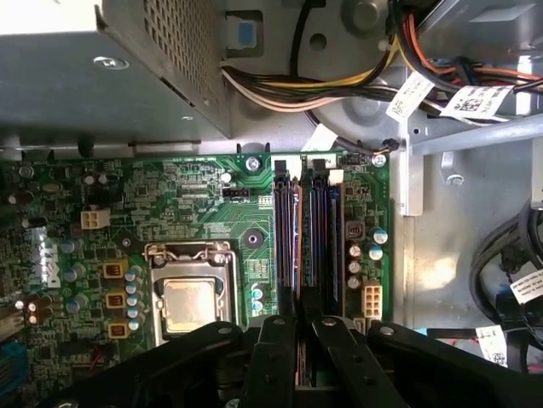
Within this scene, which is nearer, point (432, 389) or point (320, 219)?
point (432, 389)

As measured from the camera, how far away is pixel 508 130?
0.360 ft

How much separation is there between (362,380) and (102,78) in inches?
3.61

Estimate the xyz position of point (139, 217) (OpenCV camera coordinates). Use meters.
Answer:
(-0.078, 0.008, 0.197)

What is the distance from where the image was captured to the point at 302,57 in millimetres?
198

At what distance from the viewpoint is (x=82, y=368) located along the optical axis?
20.5 cm

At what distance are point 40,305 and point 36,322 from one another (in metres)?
0.010

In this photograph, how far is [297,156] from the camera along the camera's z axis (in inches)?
7.10

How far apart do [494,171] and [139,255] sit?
22.6cm

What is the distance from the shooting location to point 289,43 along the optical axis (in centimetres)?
19.8

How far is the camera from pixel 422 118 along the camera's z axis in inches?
7.74

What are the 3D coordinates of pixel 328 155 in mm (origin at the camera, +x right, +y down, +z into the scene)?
(33, -27, 193)

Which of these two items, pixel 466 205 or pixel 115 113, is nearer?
pixel 115 113

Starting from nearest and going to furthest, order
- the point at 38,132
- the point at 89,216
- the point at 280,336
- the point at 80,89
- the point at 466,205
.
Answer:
1. the point at 80,89
2. the point at 280,336
3. the point at 38,132
4. the point at 89,216
5. the point at 466,205

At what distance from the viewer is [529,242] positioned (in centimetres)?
18.5

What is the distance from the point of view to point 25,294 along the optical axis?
0.662 ft

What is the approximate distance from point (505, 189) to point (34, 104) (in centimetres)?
24.6

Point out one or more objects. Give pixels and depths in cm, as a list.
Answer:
- CPU socket [191, 294]: 19.6 cm
